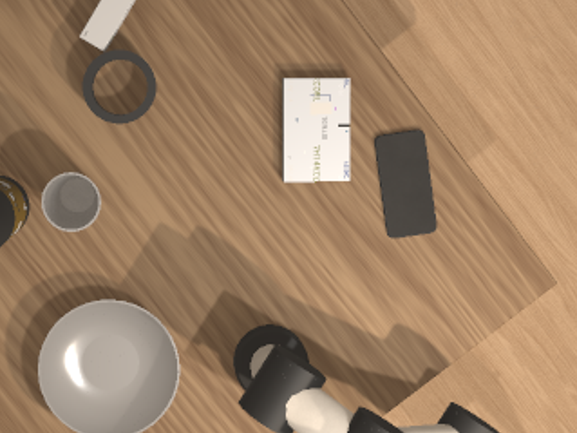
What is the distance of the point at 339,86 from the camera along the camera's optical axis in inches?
60.62

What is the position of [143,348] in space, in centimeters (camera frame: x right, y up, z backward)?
(-20.4, -18.6, -156.3)

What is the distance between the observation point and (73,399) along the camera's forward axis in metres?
1.547

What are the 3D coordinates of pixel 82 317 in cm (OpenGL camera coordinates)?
(-28.6, -14.1, -153.2)

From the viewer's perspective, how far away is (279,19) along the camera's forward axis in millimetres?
1542

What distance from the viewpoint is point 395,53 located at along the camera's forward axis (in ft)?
7.478

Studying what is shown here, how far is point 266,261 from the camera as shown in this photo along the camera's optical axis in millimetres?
1575

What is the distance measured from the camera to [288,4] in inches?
60.68

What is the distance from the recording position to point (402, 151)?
157.2 cm

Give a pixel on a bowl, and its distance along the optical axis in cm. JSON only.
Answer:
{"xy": [109, 370], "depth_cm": 156.2}

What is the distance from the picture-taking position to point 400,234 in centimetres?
158.4
